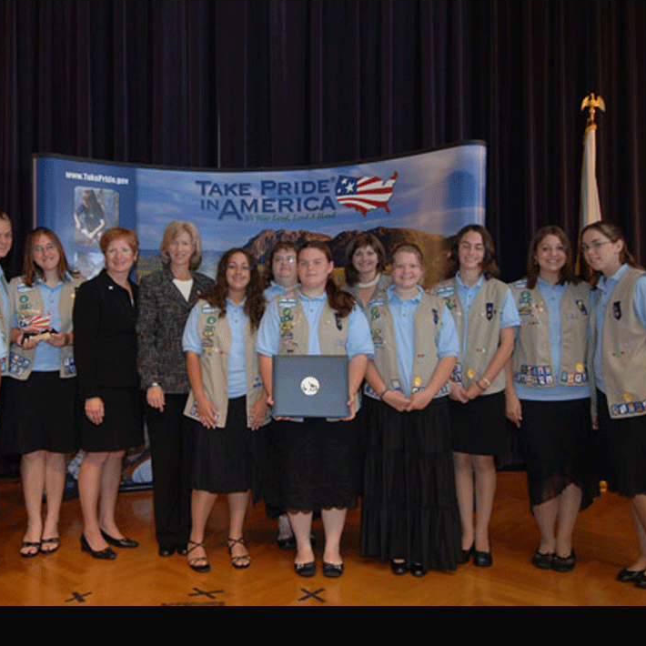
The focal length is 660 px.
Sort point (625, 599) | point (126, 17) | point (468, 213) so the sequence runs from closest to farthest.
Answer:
point (625, 599) < point (468, 213) < point (126, 17)

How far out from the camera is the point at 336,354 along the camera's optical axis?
306 centimetres

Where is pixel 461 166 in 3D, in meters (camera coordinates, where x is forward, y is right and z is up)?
(4.51, 0.94, 1.07)

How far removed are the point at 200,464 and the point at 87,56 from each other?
14.6ft

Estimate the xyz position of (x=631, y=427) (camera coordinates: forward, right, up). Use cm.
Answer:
(304, 137, -46)

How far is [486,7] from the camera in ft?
20.2

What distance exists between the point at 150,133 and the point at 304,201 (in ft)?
6.64

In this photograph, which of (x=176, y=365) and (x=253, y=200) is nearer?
(x=176, y=365)

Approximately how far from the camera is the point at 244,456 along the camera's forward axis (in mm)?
3228

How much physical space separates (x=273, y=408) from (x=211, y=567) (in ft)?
3.15

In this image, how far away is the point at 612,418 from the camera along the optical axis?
3.08 m

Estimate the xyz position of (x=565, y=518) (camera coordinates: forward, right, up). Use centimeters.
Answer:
(336, 119, -96)

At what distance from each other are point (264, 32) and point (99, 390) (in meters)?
4.38

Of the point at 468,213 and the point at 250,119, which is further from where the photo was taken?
the point at 250,119

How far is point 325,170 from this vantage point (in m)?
5.02

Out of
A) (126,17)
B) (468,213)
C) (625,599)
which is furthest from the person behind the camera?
(126,17)

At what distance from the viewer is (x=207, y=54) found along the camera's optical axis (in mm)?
6254

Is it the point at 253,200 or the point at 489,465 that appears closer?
the point at 489,465

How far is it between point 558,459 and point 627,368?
56 cm

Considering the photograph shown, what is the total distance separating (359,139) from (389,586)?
438cm

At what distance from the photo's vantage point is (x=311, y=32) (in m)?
6.22

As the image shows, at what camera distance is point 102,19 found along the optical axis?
6045 millimetres

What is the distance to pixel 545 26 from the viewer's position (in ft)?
20.1
